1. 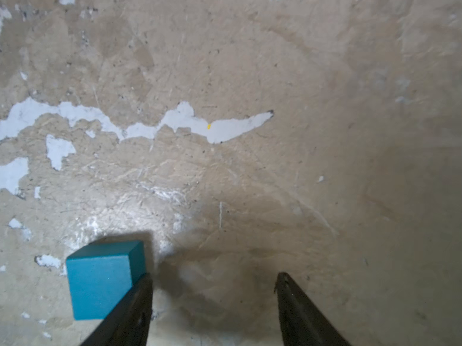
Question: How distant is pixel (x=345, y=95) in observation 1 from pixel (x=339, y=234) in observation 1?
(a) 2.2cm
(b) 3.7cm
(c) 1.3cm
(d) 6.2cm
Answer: (d) 6.2cm

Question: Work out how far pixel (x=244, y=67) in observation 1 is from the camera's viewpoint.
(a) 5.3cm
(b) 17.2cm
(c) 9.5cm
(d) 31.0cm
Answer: (c) 9.5cm

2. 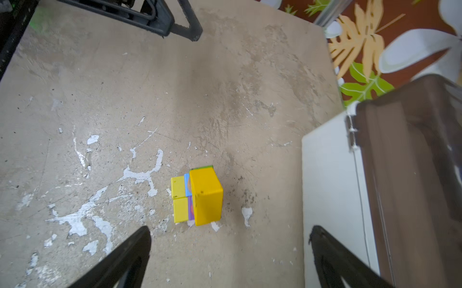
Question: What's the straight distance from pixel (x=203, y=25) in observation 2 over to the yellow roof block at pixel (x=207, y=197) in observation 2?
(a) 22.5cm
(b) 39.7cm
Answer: (b) 39.7cm

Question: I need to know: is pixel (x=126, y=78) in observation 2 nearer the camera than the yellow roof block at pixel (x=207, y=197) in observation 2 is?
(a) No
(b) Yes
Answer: (a) No

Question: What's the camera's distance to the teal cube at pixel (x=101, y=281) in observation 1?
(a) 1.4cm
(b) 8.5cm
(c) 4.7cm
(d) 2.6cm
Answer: (b) 8.5cm

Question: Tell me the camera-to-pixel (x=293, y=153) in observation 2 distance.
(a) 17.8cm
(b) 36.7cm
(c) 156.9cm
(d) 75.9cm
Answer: (b) 36.7cm

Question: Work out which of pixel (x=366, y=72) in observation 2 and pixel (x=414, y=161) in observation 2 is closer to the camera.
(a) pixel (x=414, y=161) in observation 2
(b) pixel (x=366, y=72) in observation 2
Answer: (a) pixel (x=414, y=161) in observation 2

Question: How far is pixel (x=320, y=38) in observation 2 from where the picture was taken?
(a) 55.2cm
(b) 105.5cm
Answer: (a) 55.2cm

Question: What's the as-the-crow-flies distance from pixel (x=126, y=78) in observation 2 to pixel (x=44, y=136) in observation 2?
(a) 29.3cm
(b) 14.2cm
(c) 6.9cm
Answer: (b) 14.2cm

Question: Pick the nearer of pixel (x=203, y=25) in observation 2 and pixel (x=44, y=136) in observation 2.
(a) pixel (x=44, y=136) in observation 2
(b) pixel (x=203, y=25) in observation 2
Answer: (a) pixel (x=44, y=136) in observation 2

